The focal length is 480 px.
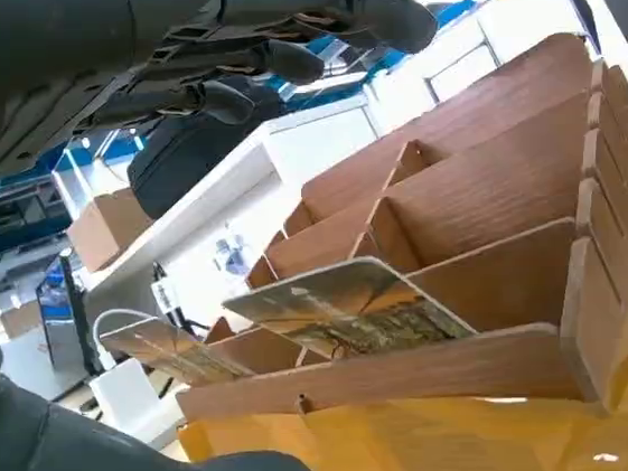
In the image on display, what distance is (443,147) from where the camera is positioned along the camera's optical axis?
0.268m

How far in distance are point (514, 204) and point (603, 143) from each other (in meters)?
0.062

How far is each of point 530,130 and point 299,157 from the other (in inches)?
16.02

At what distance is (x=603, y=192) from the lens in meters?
0.140

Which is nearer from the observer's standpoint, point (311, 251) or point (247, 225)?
point (311, 251)

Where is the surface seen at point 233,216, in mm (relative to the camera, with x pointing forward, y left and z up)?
(918, 153, 36)

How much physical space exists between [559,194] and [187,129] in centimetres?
56.9

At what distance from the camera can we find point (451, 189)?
0.226 meters

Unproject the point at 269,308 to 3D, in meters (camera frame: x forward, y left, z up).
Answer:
(0.133, 0.012, -0.020)

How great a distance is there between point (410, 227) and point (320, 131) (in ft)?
1.313

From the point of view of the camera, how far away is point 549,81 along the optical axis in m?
0.223

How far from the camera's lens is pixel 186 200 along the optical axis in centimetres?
73.7

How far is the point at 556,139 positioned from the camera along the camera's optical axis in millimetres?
194

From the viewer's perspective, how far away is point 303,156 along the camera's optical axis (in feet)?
1.945

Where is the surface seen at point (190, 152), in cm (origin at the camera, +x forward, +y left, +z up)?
(68.6, 17.4, 11.7)

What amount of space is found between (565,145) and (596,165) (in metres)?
0.056

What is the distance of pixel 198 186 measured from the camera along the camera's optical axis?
703mm

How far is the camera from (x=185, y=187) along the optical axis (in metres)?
0.728

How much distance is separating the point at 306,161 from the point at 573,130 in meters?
0.420
